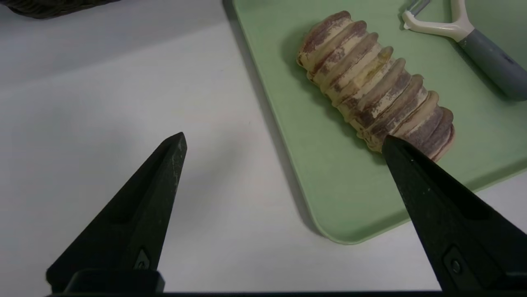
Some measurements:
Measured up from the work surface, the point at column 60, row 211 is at 0.0 cm.
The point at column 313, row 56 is 3.0 cm above the work surface.
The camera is 23.2 cm above the work surface.
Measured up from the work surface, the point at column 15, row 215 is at 0.0 cm.
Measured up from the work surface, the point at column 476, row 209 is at 16.0 cm.
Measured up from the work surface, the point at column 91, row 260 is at 16.2 cm.
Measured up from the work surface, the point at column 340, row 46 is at 4.2 cm.
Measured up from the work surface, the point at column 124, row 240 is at 15.8 cm.
